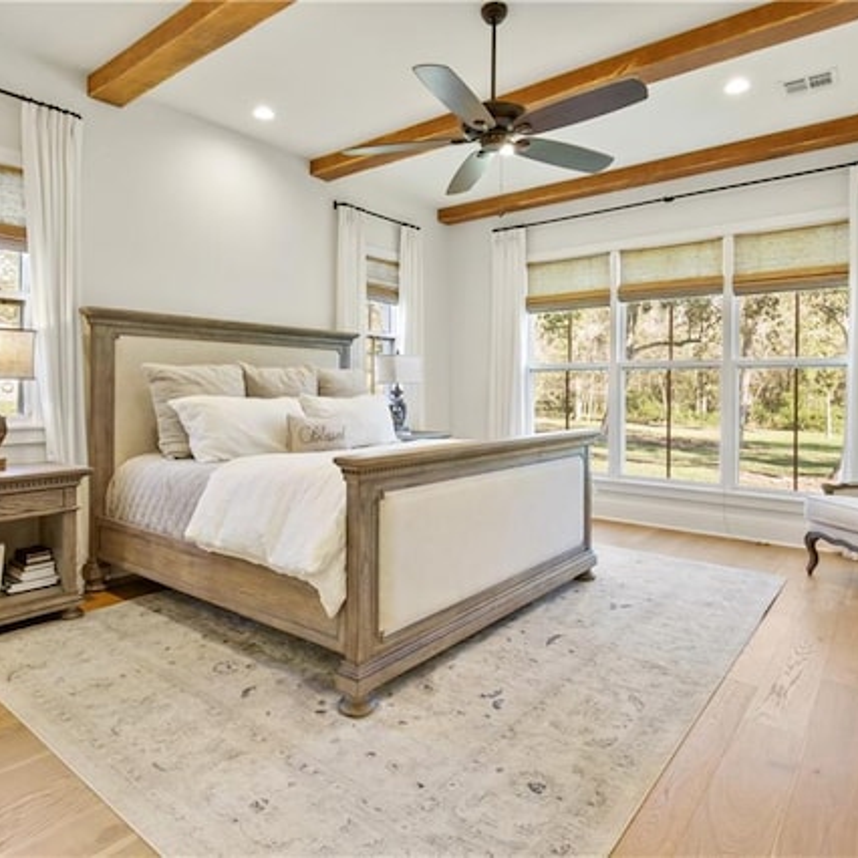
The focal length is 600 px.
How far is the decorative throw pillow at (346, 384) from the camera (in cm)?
438.7
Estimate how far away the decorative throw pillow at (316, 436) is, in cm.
333.0
